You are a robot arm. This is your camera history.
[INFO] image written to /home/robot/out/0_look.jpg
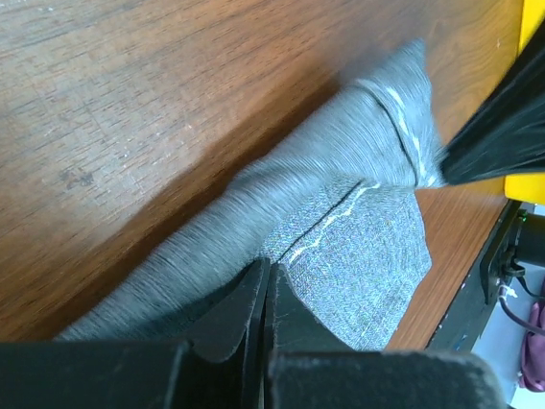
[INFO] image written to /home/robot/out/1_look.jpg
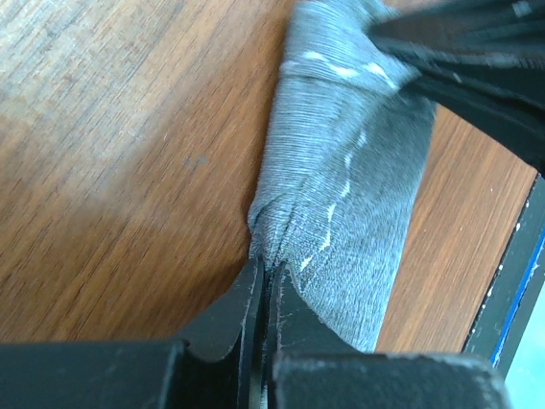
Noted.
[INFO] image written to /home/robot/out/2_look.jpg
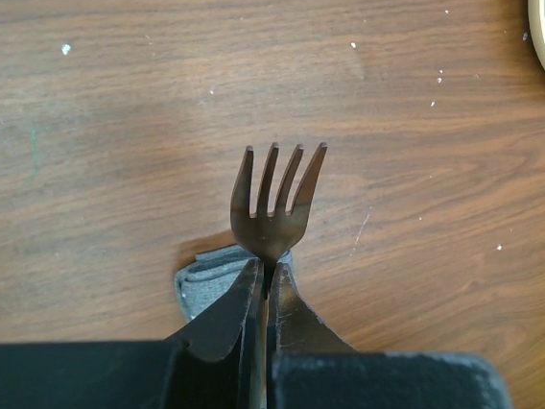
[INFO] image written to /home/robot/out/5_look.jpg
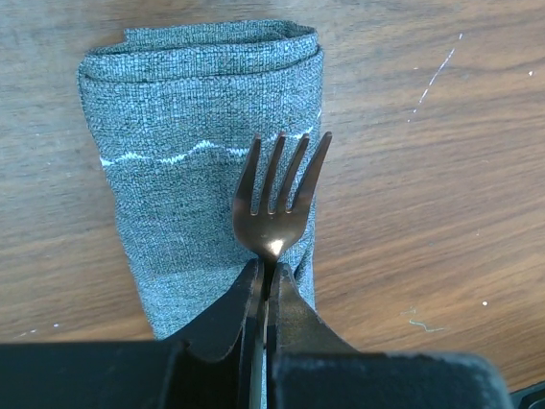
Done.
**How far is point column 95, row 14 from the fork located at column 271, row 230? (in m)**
roughly 0.094 m

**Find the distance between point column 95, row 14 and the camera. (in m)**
It's roughly 0.128 m from the lens.

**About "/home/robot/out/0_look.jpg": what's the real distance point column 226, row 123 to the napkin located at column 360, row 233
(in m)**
Around 0.091 m, point to point.

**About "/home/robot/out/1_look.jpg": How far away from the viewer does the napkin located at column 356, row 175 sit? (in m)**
I'd say 0.152 m.

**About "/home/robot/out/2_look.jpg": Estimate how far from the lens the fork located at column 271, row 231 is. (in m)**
Roughly 0.137 m.

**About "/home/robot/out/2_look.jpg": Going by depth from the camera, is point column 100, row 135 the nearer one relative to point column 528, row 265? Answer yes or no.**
yes

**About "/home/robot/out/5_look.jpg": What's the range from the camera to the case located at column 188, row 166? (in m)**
About 0.133 m.

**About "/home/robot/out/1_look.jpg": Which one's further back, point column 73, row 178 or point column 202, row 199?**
Point column 202, row 199 is the farther one.

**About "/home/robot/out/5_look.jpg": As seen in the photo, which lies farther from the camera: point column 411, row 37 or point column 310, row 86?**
Point column 411, row 37 is the more distant one.

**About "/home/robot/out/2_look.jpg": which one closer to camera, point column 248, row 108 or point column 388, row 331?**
Point column 248, row 108 is the nearer one.

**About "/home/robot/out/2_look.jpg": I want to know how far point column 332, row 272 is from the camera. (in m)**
Point column 332, row 272 sits about 0.311 m away.

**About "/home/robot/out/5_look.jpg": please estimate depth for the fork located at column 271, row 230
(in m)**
0.133 m.

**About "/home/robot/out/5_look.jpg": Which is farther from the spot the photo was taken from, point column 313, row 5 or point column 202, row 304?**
Looks like point column 202, row 304.

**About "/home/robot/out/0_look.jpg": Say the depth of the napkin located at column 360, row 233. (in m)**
That's 0.185 m.

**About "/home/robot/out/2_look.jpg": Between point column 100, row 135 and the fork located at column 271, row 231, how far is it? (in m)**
0.161 m

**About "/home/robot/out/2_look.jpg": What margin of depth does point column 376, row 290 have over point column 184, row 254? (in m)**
The gap is 0.054 m.

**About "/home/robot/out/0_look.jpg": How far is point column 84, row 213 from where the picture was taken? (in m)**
I'd estimate 0.105 m.

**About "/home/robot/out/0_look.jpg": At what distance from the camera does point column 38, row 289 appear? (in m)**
The depth is 0.100 m.

